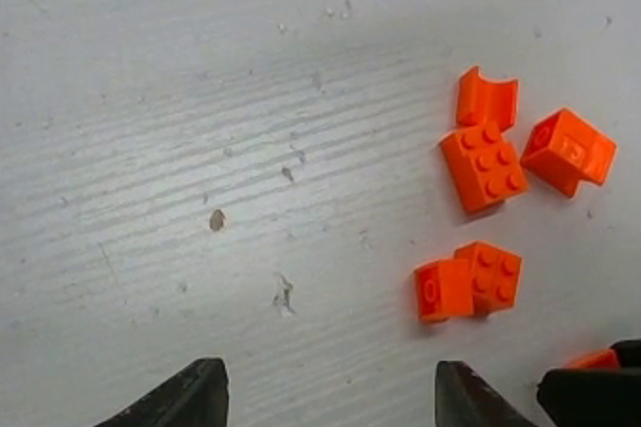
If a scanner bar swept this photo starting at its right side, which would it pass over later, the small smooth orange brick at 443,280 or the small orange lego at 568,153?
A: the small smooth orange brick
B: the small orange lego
A
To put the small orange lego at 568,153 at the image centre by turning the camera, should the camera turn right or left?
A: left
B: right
B
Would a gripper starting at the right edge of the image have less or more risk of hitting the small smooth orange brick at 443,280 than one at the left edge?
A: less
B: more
B
